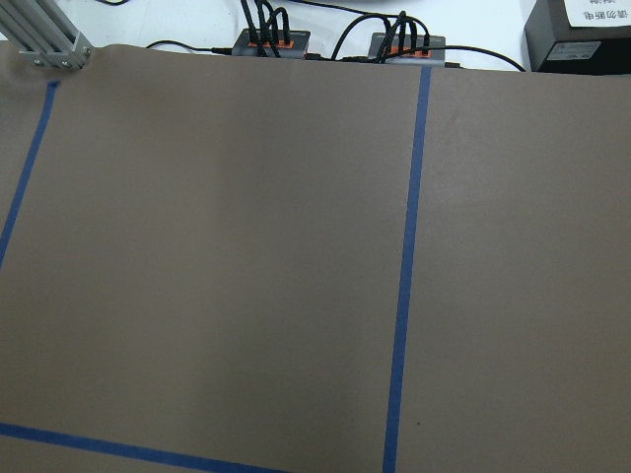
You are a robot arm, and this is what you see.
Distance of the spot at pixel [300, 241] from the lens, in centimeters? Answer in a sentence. Seen from the camera, the spot at pixel [300, 241] lies at a depth of 43 centimeters.
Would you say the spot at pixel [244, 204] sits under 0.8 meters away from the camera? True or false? true
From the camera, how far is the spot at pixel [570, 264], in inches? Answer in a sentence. In camera coordinates, the spot at pixel [570, 264] has a depth of 16 inches.
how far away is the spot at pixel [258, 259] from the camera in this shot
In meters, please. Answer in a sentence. From the viewpoint of this photo, the spot at pixel [258, 259] is 0.43 meters away.
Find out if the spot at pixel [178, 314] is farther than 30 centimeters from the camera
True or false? true
